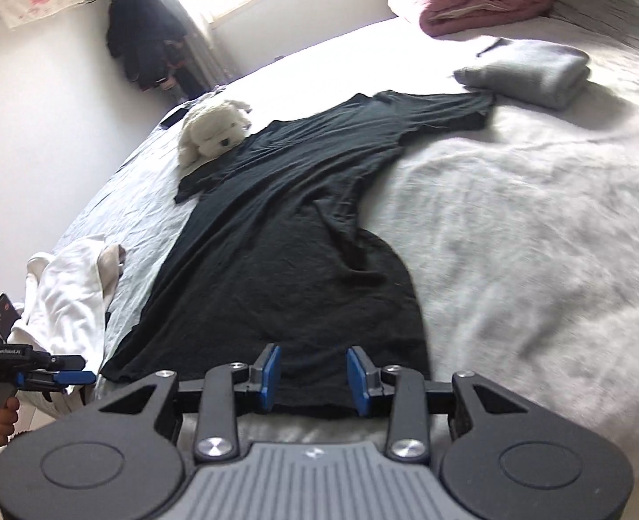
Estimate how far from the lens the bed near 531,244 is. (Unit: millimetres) 226
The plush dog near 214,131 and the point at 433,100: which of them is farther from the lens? plush dog near 214,131
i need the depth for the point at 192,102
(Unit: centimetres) 162.4
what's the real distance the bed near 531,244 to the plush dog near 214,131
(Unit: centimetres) 65.9
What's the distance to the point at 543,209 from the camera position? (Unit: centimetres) 24.2
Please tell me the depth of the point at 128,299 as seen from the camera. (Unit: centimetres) 44.3
